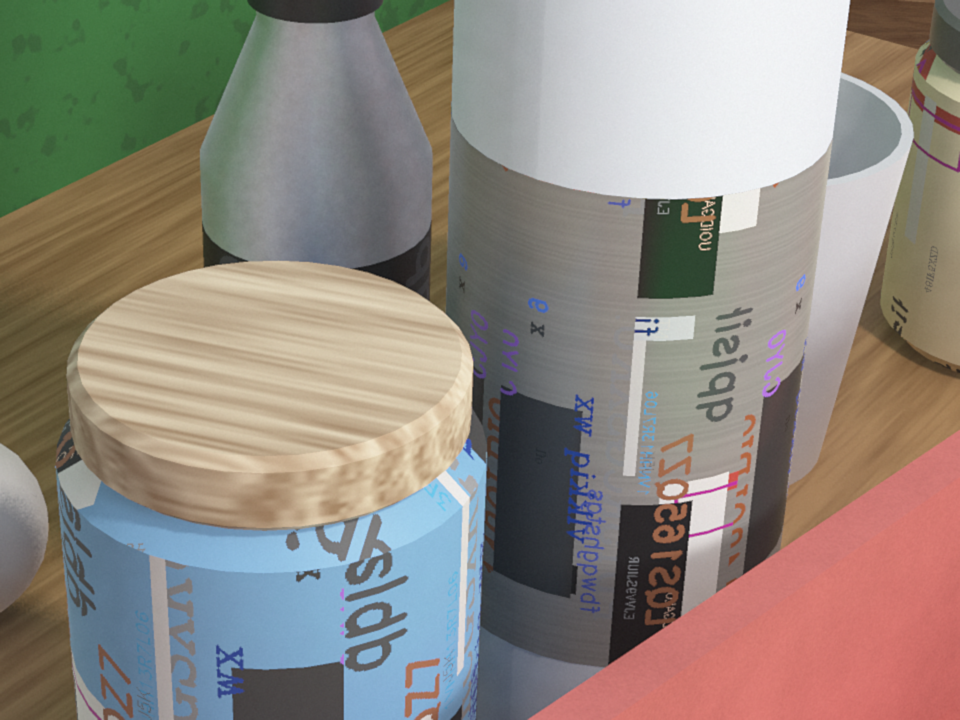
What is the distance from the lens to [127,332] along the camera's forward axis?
38.4 centimetres

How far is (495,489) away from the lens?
1.441 feet

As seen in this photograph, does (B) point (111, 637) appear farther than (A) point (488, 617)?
No

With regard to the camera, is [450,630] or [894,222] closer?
[450,630]

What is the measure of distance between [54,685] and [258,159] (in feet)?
0.444

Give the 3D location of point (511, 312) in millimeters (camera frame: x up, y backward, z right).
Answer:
(9, -416, 6)

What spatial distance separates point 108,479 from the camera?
0.364 meters

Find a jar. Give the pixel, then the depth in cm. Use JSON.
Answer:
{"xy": [272, 501], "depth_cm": 35.3}

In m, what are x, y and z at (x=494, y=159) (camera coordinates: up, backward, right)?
(0.038, -0.405, 0.003)

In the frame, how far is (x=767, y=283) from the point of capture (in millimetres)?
412

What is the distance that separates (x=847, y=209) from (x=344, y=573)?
0.702ft

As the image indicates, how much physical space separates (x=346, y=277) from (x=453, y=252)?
0.109 feet

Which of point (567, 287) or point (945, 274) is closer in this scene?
point (567, 287)

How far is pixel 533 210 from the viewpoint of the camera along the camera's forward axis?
402 mm

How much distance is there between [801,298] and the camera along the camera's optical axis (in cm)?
42.6

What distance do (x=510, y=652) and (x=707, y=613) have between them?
0.062 meters

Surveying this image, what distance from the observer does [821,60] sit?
0.396m

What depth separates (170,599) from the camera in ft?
1.192
